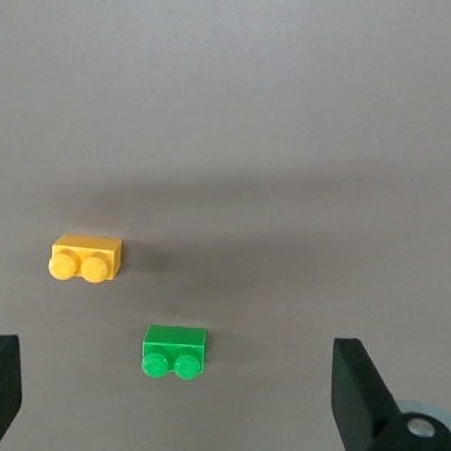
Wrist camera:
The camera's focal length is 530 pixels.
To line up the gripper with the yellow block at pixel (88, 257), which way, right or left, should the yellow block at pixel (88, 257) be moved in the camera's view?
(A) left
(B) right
(B)
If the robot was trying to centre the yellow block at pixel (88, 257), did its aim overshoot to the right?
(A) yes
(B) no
(A)
